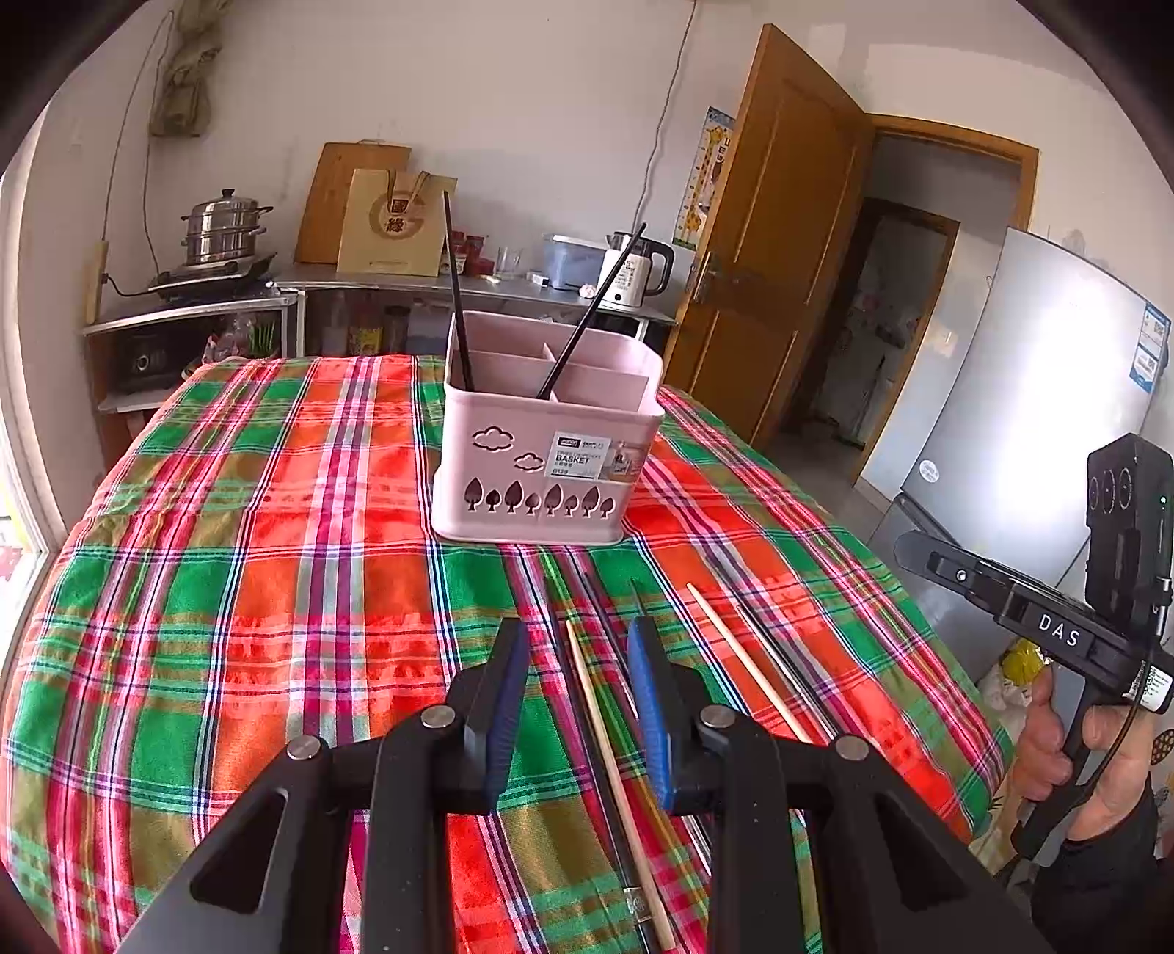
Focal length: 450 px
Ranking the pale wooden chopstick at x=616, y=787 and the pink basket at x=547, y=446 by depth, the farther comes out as the pink basket.
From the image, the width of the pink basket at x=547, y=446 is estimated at 139 mm.
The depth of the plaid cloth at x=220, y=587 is 209 mm.
